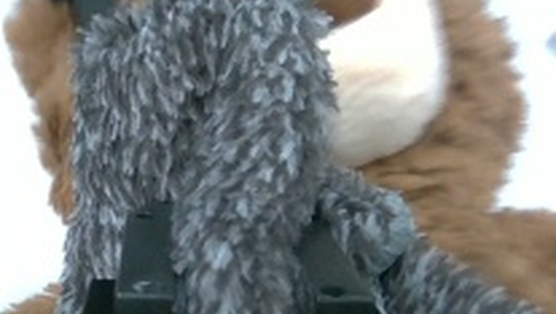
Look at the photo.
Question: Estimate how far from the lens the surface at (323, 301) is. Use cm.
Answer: Roughly 7.5 centimetres.

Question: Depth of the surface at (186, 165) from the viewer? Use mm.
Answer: Roughly 95 millimetres.

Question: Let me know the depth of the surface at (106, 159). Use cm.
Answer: Roughly 9.8 centimetres.

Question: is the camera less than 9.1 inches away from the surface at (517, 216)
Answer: Yes.

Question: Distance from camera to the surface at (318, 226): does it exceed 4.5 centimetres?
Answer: Yes.

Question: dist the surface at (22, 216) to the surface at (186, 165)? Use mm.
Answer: Roughly 142 millimetres.

